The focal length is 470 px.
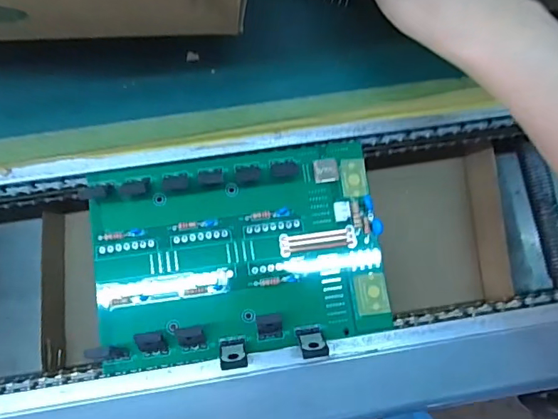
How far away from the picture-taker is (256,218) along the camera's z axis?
0.988 feet

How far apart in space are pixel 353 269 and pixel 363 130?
0.297 feet

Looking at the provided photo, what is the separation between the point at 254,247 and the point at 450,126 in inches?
6.15

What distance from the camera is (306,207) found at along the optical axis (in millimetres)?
306

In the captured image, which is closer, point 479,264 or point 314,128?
point 314,128

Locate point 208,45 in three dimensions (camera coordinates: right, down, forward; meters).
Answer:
(-0.047, -0.108, 0.311)

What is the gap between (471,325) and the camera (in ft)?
0.966

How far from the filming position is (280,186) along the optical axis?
0.306 metres

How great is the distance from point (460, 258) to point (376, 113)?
184 millimetres

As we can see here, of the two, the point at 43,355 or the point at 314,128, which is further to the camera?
the point at 43,355

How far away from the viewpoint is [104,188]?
29.4cm

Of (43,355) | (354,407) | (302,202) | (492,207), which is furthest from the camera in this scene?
(492,207)

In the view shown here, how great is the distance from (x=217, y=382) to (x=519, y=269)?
0.293m

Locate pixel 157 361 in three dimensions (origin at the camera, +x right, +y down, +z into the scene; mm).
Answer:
(-73, 92, 283)

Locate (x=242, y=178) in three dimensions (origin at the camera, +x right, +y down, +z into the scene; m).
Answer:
(-0.023, -0.020, 0.298)

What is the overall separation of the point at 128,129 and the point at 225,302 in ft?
0.398

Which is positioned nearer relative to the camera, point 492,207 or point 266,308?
point 266,308

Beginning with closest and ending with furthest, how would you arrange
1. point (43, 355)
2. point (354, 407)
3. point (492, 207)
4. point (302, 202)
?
point (354, 407) → point (302, 202) → point (43, 355) → point (492, 207)

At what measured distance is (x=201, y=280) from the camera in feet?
0.960

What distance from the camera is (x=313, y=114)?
304 millimetres

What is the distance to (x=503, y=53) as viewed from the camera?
229mm

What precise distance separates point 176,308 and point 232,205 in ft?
0.237

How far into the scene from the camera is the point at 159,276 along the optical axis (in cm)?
29.1
